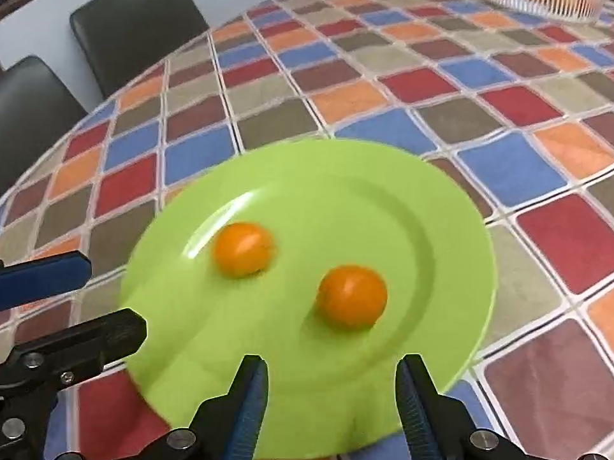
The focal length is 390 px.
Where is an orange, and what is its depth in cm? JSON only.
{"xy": [352, 293], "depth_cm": 18.5}
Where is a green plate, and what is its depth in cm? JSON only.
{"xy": [334, 201], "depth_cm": 25.8}
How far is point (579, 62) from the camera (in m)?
0.382
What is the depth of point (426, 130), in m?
0.307
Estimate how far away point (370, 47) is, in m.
0.438
